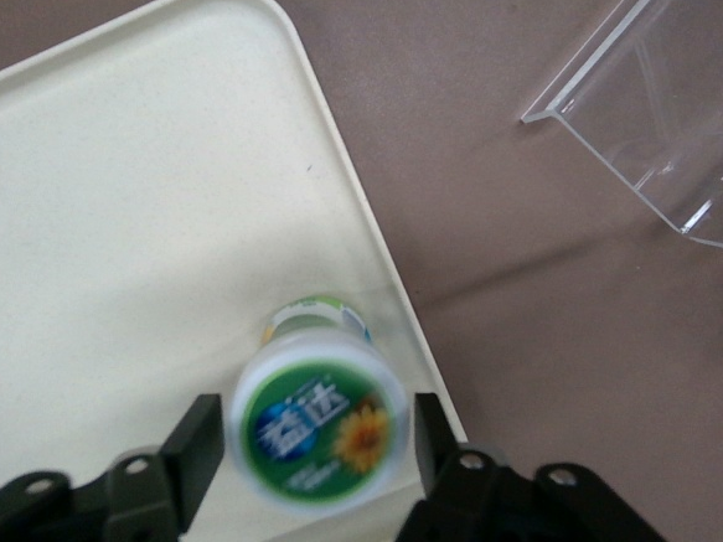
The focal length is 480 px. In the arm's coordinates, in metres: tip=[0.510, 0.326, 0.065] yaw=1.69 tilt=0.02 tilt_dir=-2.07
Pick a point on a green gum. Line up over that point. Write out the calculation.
Green gum: pixel (315, 434)
Where the gripper would land: (321, 409)
Gap right in the image ≈ -0.002 m
Gap up in the image ≈ -0.005 m
Image right, in the arm's axes = (cos(yaw), sin(yaw)) = (cos(1.69), sin(1.69)) = (-0.119, 0.993)
Image up, in the arm's axes = (-sin(yaw), cos(yaw)) = (-0.993, -0.119)
Move = gap right × image right + gap up × image up = -0.002 × (-0.119, 0.993) + (-0.005) × (-0.993, -0.119) = (0.005, -0.001) m
Goal = tip + move = (0.510, 0.326) + (0.005, -0.001) = (0.515, 0.325) m
Length of the move = √(0.005² + (-0.001)²) = 0.005 m
Lined up before moving (within 0.02 m)? 0.005 < 0.02, so yes
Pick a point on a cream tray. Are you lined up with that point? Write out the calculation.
Cream tray: pixel (137, 232)
Where the gripper would land: (321, 409)
Gap right in the image ≈ -0.088 m
Gap up in the image ≈ 0.054 m
Image right, in the arm's axes = (cos(yaw), sin(yaw)) = (cos(1.69), sin(1.69)) = (-0.119, 0.993)
Image up, in the arm's axes = (-sin(yaw), cos(yaw)) = (-0.993, -0.119)
Move = gap right × image right + gap up × image up = -0.088 × (-0.119, 0.993) + 0.054 × (-0.993, -0.119) = (-0.043, -0.094) m
Goal = tip + move = (0.510, 0.326) + (-0.043, -0.094) = (0.467, 0.232) m
Length of the move = √((-0.043)² + (-0.094)²) = 0.103 m
Lined up (within 0.02 m)? 0.103 ≥ 0.02, so no
